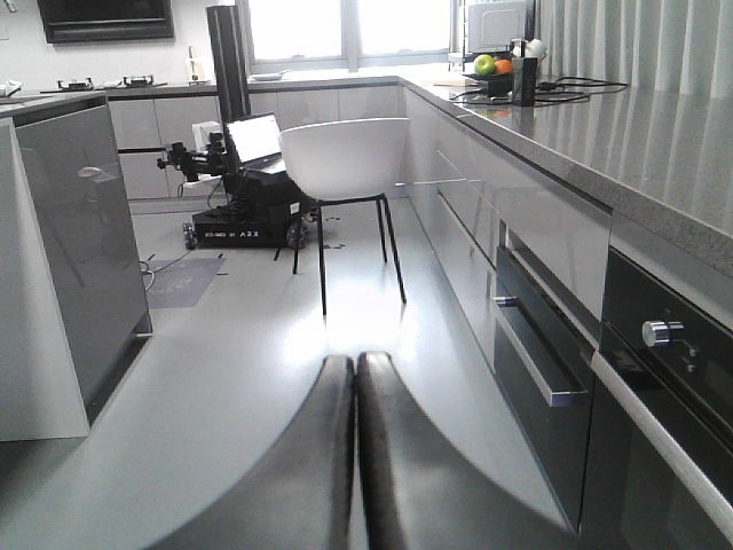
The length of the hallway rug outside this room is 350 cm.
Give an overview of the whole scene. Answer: This is a kitchen seen from low down, with dark gripper fingers at the bottom of the view. A long stone-topped counter with drawers runs along the right, and fruit and black cables sit on it. A white chair with dark legs stands on the smooth floor in front of a black wheeled machine, with cabinets and windows behind.
So how far is the spot at 277,249 from the drawer fronts at 556,254? A rough figure will do. Answer: 2.3 m.
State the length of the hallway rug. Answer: The hallway rug is 350 cm long.
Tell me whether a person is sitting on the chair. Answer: No, nobody is sitting on the chair.
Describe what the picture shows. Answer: The picture shows a kitchen with a shiny floor, long counters, a white chair and a dark wheeled machine near the far cabinets.
